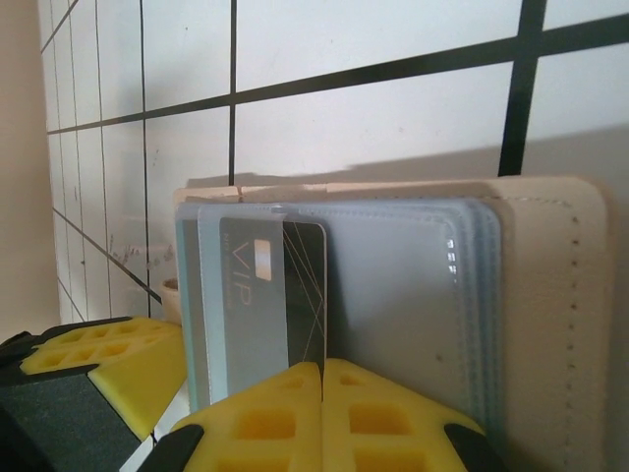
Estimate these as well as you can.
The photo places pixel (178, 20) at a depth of 166mm.
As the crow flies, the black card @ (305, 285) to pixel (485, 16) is 65mm.
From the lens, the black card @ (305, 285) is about 94mm away.
